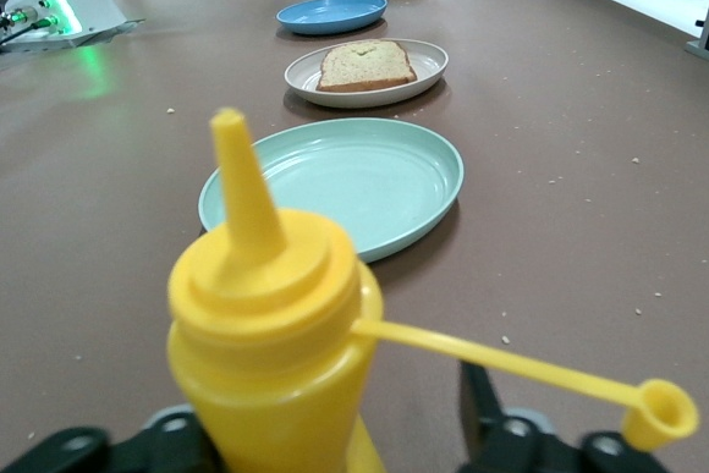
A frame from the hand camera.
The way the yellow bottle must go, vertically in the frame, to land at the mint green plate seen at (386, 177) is up.
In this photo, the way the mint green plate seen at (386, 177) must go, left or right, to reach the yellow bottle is left.
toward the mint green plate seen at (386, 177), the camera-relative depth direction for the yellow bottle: farther
